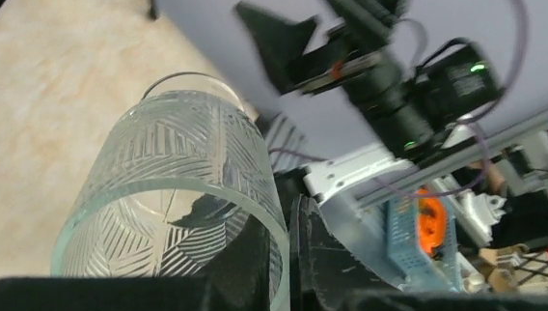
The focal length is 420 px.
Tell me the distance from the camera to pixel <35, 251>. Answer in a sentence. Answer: Seen from the camera, pixel <35, 251> lies at a depth of 47.2 centimeters.
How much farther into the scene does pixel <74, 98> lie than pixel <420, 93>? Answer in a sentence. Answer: The front-to-back separation from pixel <420, 93> back to pixel <74, 98> is 21.6 centimeters.
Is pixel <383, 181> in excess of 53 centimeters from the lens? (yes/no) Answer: Yes.
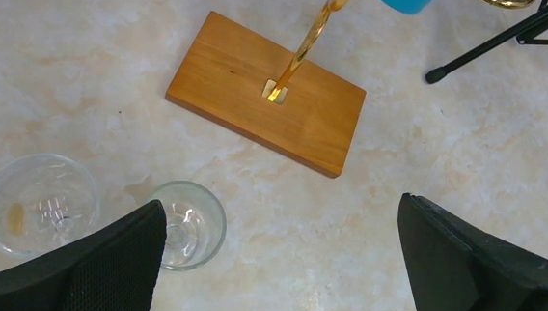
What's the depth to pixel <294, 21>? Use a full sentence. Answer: The distance from the camera to pixel <294, 21> comes out to 54.2 centimeters.
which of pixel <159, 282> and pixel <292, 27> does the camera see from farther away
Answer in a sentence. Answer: In terms of distance to the camera, between pixel <159, 282> and pixel <292, 27> the larger belongs to pixel <292, 27>.
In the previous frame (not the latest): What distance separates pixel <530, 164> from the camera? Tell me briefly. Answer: From the lens, pixel <530, 164> is about 94.2 centimeters away.
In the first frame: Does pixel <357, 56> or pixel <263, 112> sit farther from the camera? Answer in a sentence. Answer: Comparing pixel <357, 56> with pixel <263, 112>, the object at greater depth is pixel <263, 112>.
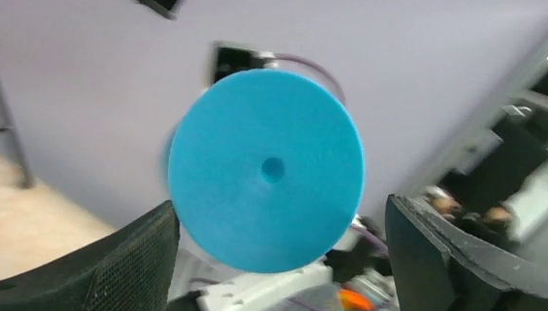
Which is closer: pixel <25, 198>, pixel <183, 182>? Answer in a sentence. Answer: Checking pixel <25, 198> against pixel <183, 182>, the one with less depth is pixel <183, 182>.
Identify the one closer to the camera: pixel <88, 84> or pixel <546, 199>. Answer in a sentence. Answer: Of pixel <88, 84> and pixel <546, 199>, the shallower in depth is pixel <88, 84>.
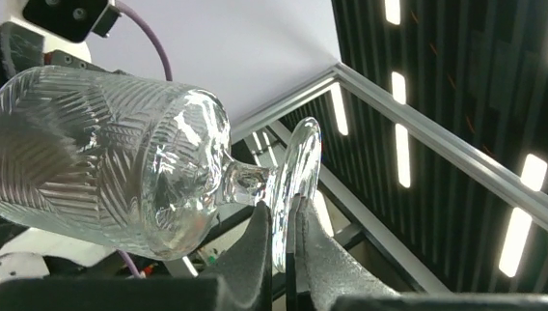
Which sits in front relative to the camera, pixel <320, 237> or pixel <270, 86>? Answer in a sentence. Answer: Between pixel <270, 86> and pixel <320, 237>, the nearer to the camera turns out to be pixel <320, 237>.
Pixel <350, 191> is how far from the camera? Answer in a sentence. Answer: From where the picture was taken, pixel <350, 191> is about 444.7 centimeters away.
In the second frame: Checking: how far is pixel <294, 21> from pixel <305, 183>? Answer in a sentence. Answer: The actual distance between pixel <294, 21> and pixel <305, 183> is close to 21.5 centimeters.
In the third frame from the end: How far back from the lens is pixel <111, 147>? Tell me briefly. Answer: In camera coordinates, pixel <111, 147> has a depth of 42.8 centimeters.
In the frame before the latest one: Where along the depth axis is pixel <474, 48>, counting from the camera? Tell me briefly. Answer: Along the camera's viewing axis, pixel <474, 48> is 76.6 centimeters out.
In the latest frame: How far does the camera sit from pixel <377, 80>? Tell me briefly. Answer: Pixel <377, 80> has a depth from the camera of 297.9 centimeters.
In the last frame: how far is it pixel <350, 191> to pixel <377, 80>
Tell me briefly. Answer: The distance of pixel <350, 191> from pixel <377, 80> is about 173.7 centimeters.
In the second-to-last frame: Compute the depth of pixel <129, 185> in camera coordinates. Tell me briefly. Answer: The depth of pixel <129, 185> is 89.5 centimeters.
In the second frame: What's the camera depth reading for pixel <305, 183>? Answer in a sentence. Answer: From where the picture was taken, pixel <305, 183> is about 48.0 centimeters away.
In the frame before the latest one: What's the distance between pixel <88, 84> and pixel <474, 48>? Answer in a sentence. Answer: The direct distance between pixel <88, 84> and pixel <474, 48> works out to 74.5 centimeters.
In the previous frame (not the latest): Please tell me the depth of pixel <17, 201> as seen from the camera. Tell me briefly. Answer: The range from the camera to pixel <17, 201> is 75.0 centimeters.
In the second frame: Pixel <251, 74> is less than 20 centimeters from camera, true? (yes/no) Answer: No.
